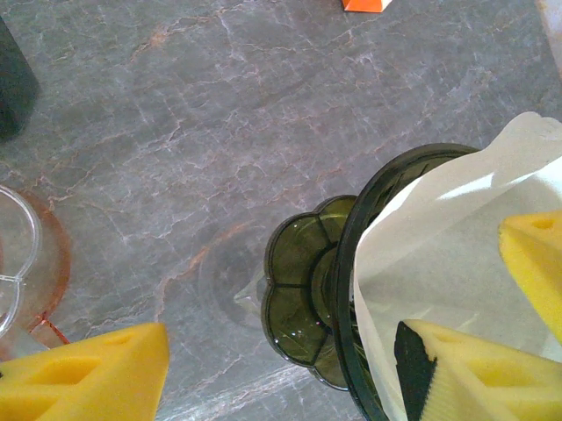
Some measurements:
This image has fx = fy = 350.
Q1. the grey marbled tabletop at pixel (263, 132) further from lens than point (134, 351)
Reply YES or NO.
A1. YES

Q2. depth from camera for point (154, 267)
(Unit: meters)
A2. 0.250

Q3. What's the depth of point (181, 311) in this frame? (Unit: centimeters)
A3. 25.2

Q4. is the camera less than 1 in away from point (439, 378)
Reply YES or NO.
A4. NO

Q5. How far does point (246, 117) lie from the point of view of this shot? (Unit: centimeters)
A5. 29.8

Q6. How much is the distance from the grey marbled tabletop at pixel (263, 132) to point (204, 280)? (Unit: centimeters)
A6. 13.5

